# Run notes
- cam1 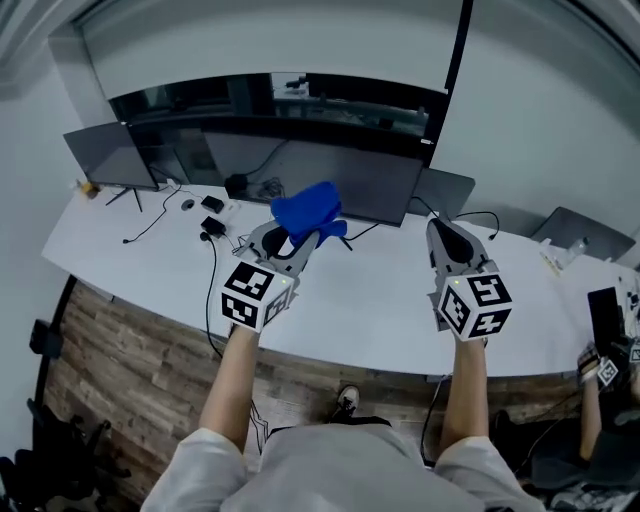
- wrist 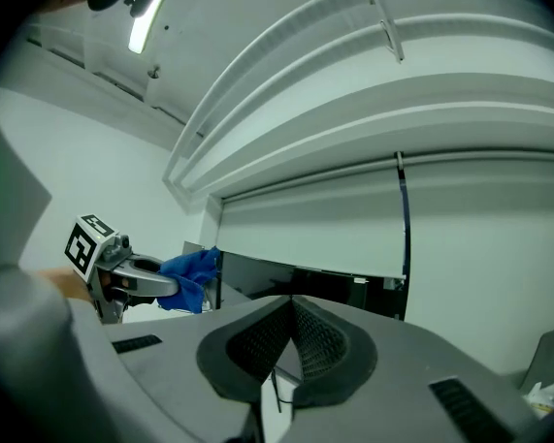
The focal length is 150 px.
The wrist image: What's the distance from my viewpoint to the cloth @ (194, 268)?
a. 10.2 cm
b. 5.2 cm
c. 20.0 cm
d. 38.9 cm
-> c. 20.0 cm
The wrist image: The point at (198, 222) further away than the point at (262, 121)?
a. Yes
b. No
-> a. Yes
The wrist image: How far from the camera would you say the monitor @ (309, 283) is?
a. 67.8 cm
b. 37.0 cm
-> b. 37.0 cm
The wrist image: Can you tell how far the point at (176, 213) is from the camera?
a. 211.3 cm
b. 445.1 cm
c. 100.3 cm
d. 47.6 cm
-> a. 211.3 cm
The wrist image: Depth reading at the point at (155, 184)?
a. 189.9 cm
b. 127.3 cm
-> a. 189.9 cm
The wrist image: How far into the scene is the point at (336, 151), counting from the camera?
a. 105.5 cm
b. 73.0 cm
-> b. 73.0 cm
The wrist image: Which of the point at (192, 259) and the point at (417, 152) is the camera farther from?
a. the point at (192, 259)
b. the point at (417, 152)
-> b. the point at (417, 152)
